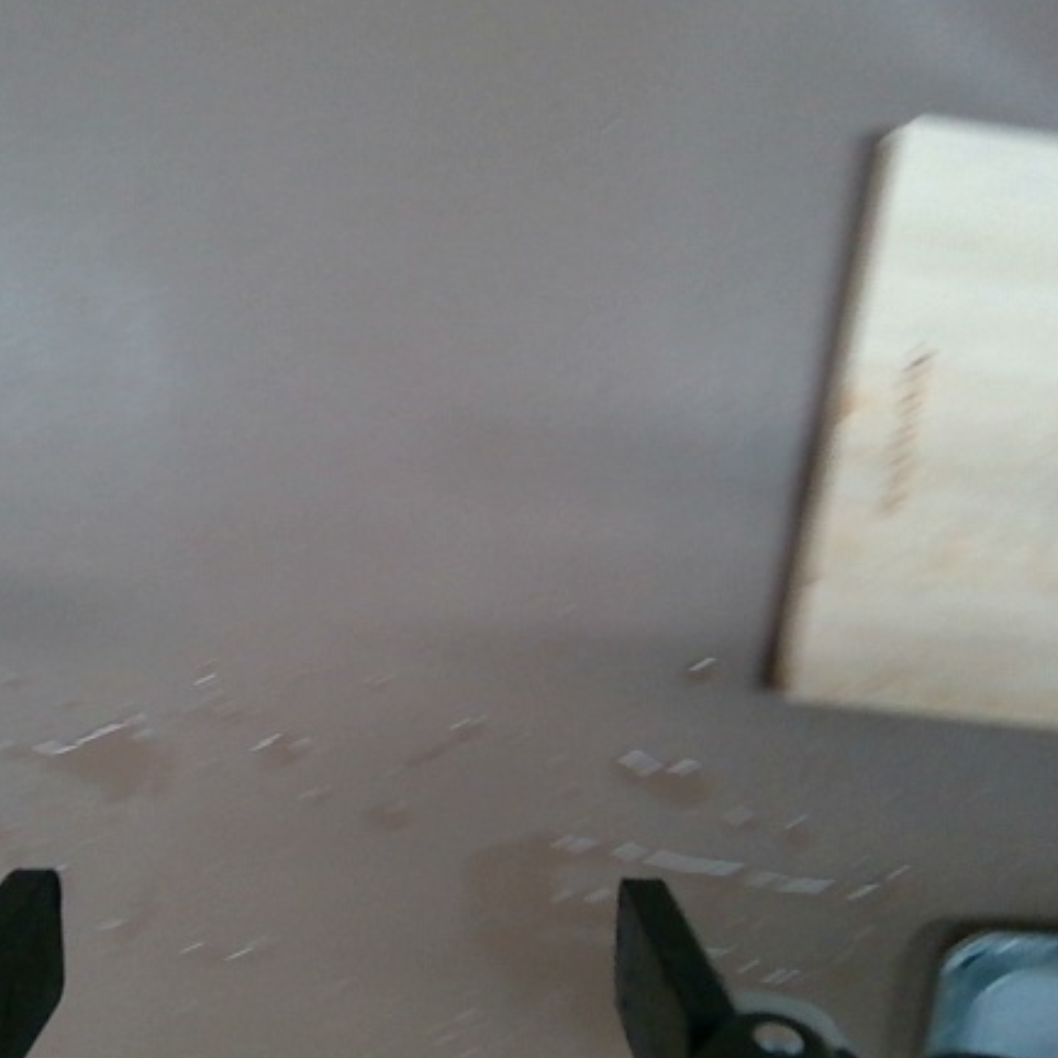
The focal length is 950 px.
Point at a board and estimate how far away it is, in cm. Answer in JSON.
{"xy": [1005, 440], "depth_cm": 39.1}
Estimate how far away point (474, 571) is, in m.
0.410
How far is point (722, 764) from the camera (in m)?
0.432
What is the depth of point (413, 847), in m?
0.435
